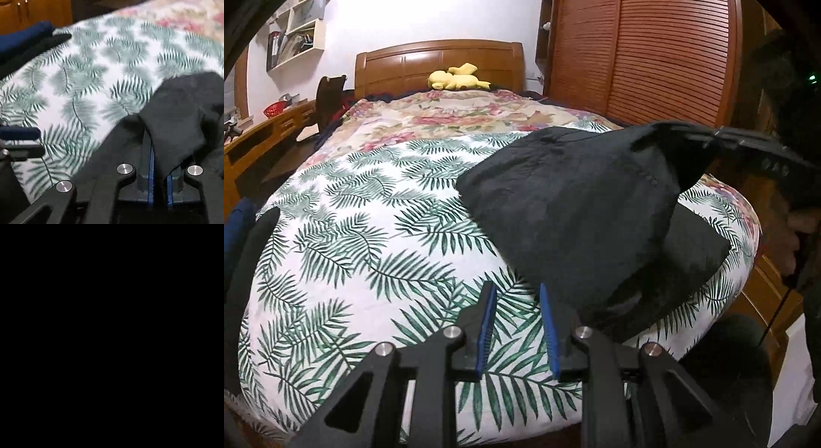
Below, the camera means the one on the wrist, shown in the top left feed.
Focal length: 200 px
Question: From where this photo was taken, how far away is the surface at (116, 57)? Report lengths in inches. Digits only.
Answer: 22.7

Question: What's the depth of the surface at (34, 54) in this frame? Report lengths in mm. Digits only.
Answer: 561

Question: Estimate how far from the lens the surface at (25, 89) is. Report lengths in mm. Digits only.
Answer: 469

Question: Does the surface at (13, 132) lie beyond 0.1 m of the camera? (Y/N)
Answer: Y.

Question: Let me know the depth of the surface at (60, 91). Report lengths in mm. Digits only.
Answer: 457

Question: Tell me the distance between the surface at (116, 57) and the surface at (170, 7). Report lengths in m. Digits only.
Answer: 0.704

